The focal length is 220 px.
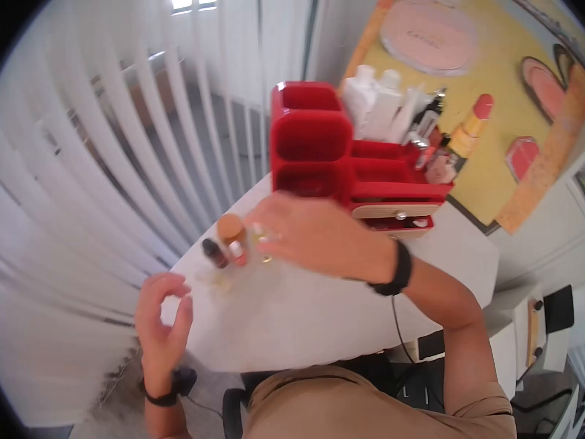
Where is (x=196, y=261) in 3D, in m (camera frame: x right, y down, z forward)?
(-0.197, 0.083, 0.420)

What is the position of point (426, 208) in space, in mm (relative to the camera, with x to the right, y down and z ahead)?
(269, -25, 396)

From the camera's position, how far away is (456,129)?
2.015ft

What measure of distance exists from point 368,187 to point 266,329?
0.31 m

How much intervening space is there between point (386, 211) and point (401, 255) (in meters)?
0.18

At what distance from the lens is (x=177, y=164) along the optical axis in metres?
0.66

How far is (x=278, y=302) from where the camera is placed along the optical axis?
0.41 metres

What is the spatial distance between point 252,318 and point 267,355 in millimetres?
77

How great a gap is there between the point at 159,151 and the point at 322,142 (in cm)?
51.0

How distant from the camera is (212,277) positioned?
0.41 metres

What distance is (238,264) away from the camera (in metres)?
0.42

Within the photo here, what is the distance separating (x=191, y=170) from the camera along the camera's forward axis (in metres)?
0.74

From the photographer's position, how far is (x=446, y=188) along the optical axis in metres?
0.36

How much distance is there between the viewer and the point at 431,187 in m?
0.36

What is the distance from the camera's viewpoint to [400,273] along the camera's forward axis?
0.736ft

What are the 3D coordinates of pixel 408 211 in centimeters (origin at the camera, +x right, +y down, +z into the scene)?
(22.6, -1.7, 39.6)
